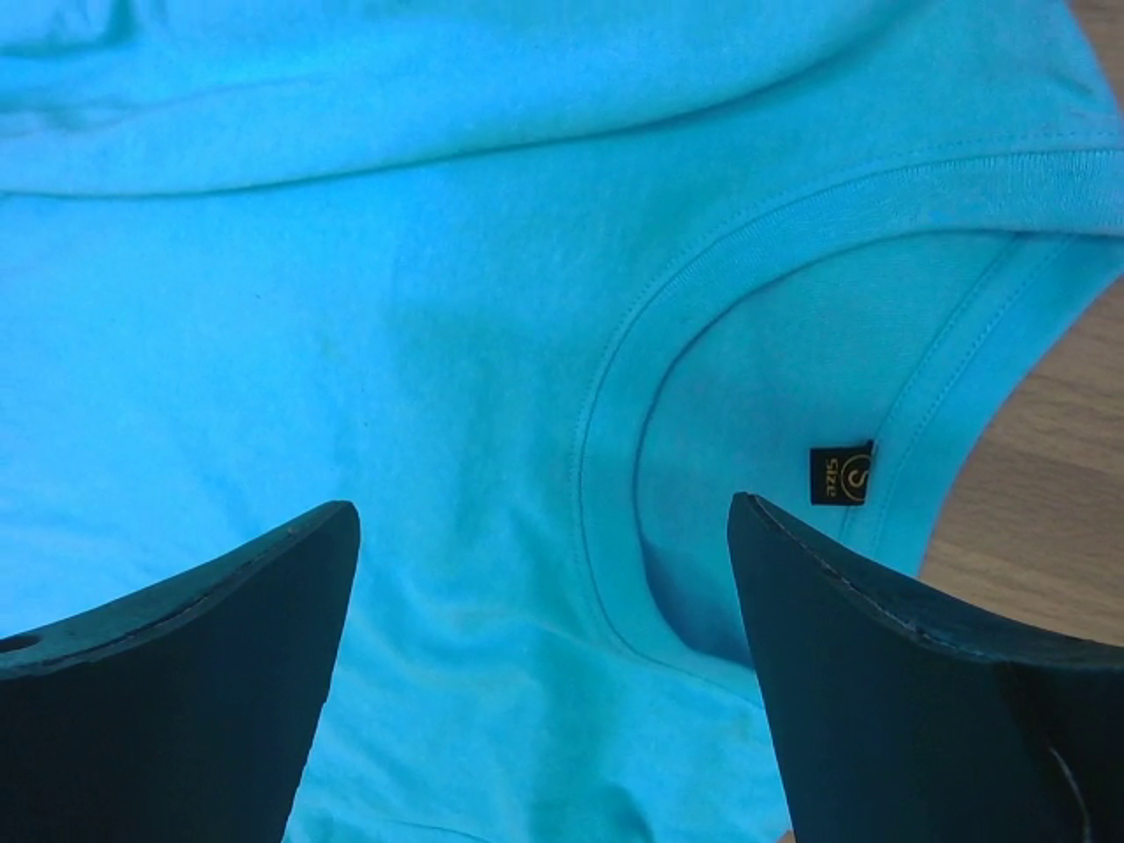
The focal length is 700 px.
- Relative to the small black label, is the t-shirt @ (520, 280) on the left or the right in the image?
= left
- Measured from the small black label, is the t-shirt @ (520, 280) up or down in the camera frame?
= up
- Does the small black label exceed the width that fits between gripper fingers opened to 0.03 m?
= Nope
